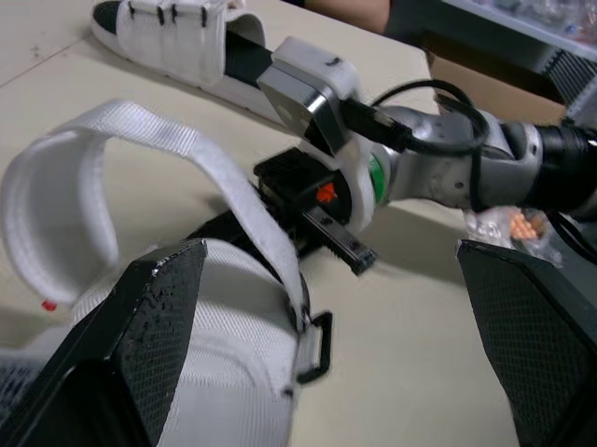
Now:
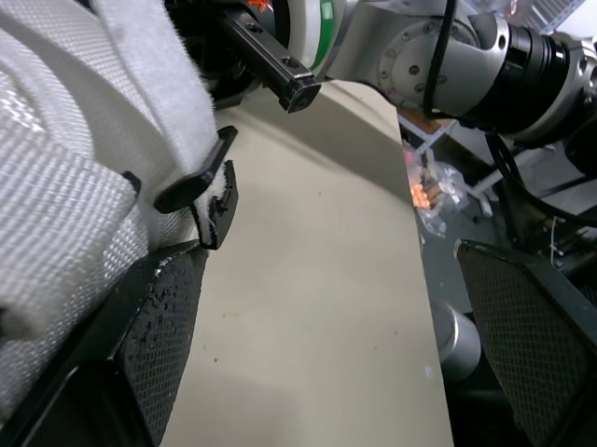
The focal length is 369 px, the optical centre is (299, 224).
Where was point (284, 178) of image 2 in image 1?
[360, 296]
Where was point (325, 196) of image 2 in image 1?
[396, 304]
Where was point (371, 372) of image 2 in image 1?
out of view
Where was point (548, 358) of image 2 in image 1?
on the gripper
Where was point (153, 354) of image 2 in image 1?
on the gripper
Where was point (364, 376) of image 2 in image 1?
out of view
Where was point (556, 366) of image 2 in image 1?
on the gripper
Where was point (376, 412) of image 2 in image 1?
out of view
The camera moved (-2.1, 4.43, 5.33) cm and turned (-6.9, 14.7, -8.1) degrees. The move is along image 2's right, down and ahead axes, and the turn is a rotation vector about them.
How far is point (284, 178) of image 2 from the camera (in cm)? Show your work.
Same point in image 1: (360, 296)
Lens distortion: small
Without the rotation = (360, 296) rotated by (6.9, -14.7, 8.1) degrees = (257, 251)
Shift in y = 251 - 178 = 73 px
Pixels from centre = 251 - 224 = 27 px
Depth = (focal length * move down - pixels from centre * move ahead) / shift = (369 * 4.43 - 27 * 5.33) / 73 = (1634.67 - 143.91) / 73 = 1490.76 / 73 = 20.4 cm
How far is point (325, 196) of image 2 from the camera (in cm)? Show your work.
Same point in image 1: (396, 304)
Lens distortion: small
Without the rotation = (396, 304) rotated by (6.9, -14.7, 8.1) degrees = (290, 262)
Shift in y = 262 - 196 = 66 px
Pixels from centre = 262 - 224 = 38 px
Depth = (focal length * move down - pixels from centre * move ahead) / shift = (369 * 4.43 - 38 * 5.33) / 66 = (1634.67 - 202.54) / 66 = 1432.13 / 66 = 21.7 cm
